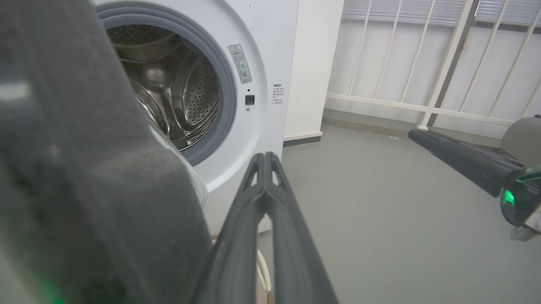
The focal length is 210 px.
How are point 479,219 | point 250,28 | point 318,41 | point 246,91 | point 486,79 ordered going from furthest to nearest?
point 486,79, point 318,41, point 479,219, point 246,91, point 250,28

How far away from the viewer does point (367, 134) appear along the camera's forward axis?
1.597 metres

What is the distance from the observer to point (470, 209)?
35.21 inches

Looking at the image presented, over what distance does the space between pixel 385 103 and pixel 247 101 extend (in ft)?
5.175

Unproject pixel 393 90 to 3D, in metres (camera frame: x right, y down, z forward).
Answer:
(0.998, -0.447, 1.645)

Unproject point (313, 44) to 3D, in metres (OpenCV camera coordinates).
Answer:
(0.244, -0.552, 1.125)

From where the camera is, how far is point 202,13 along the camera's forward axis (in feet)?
1.232

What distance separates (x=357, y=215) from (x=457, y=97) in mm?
1382

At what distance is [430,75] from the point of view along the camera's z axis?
1493 millimetres

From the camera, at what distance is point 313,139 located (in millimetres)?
1414

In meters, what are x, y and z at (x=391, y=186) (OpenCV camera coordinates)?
(0.611, 0.199, 1.024)

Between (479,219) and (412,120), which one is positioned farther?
(412,120)

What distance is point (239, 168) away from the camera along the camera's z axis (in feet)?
1.768

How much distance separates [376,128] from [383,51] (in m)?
0.605

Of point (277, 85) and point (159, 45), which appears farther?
point (159, 45)

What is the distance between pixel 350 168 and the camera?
3.774 feet

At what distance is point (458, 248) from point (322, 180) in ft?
1.830

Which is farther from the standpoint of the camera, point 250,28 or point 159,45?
point 159,45

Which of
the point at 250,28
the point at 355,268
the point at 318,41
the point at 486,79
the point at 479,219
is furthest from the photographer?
the point at 486,79

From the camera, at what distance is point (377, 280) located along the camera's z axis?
60.3 cm

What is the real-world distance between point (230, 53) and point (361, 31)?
1.549 meters

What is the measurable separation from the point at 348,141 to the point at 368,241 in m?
0.844

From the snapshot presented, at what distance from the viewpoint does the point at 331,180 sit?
1037mm
